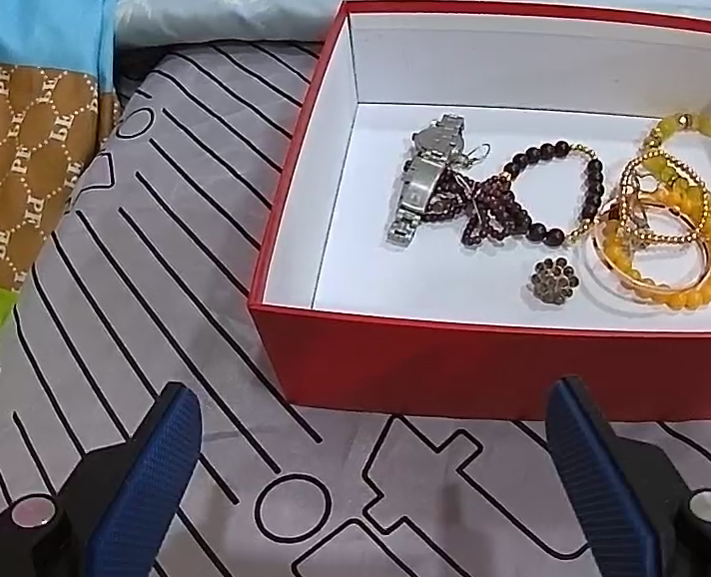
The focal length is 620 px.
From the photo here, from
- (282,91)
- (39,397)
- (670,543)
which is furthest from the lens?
(282,91)

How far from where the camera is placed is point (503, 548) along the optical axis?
0.190m

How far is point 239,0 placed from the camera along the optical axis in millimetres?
335

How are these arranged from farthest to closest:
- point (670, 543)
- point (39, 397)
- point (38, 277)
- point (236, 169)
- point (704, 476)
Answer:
point (236, 169) → point (38, 277) → point (39, 397) → point (704, 476) → point (670, 543)

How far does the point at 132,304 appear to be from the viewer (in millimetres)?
255

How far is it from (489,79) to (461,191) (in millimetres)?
75

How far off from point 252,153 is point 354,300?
0.106 m

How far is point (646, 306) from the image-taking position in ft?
0.772

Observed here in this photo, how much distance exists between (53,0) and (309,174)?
252 mm

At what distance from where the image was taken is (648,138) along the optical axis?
284 millimetres

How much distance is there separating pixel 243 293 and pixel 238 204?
0.053 m

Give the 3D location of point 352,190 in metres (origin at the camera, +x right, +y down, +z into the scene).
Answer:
(-0.002, -0.046, 0.288)

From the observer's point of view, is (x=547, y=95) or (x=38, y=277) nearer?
(x=38, y=277)

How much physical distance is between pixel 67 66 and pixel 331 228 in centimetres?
21.3

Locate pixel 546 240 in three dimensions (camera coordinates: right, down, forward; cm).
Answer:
(8.3, -2.0, 25.7)

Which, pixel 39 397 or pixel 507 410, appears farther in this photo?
pixel 39 397

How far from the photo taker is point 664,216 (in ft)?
0.857

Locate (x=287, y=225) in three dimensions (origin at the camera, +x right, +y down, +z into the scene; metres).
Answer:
(-0.023, -0.021, 0.208)

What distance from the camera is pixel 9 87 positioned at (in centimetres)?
33.9

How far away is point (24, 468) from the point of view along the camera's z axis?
0.698ft

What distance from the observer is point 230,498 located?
20.6 cm

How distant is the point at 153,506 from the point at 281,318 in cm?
9.1

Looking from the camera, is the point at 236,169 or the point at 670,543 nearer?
the point at 670,543
